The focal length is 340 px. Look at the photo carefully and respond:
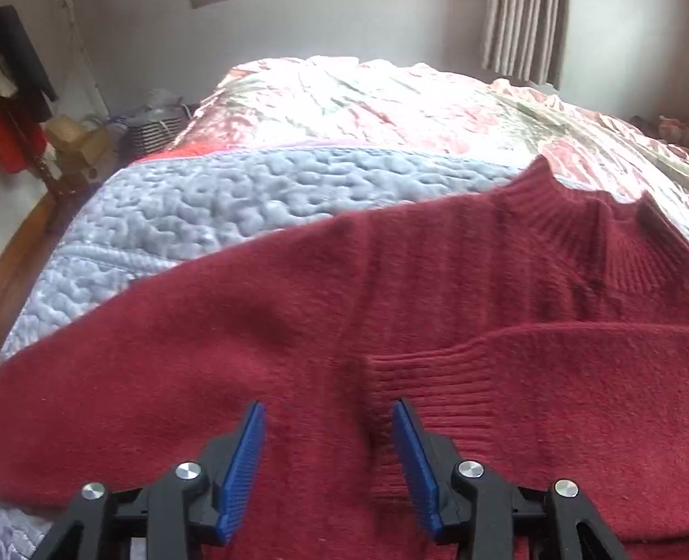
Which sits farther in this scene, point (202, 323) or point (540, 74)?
point (540, 74)

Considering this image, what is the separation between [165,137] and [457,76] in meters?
1.65

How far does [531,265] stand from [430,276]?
0.07m

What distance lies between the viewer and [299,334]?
190 mm

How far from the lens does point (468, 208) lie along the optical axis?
0.22m

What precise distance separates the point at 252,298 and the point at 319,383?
0.244ft

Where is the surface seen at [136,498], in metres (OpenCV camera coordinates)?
(-0.054, 0.055, 0.060)

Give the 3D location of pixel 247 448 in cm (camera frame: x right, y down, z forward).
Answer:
(-2.9, 5.1, 8.9)

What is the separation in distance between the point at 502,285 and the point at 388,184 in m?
0.12

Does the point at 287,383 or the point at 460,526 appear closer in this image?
the point at 460,526

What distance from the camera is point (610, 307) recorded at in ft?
0.54

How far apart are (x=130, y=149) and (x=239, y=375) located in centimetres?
228.8

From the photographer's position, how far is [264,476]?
14.8cm

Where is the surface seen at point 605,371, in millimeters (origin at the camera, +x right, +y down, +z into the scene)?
(148, 46, 139)

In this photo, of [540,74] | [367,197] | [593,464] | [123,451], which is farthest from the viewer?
[540,74]

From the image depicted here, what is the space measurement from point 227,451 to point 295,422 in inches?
3.26

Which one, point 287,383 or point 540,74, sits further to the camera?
point 540,74

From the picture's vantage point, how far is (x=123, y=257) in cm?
25.2

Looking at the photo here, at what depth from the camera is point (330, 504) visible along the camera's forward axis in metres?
0.13

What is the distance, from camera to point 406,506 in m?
0.13

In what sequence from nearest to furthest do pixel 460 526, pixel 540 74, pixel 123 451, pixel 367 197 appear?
1. pixel 460 526
2. pixel 123 451
3. pixel 367 197
4. pixel 540 74

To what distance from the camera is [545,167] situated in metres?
0.21

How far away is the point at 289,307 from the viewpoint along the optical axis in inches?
7.87
